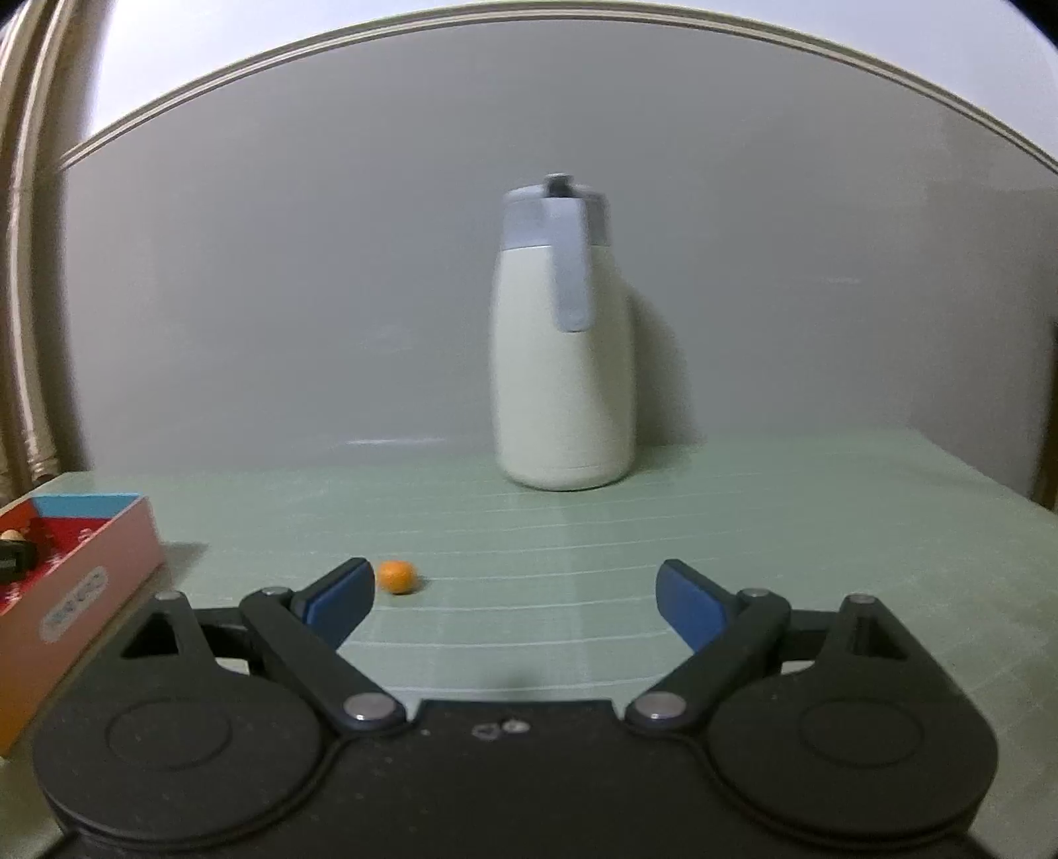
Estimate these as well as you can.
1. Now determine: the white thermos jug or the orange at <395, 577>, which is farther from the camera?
For the white thermos jug versus the orange at <395, 577>, the deeper object is the white thermos jug.
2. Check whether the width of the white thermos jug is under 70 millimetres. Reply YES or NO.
NO.
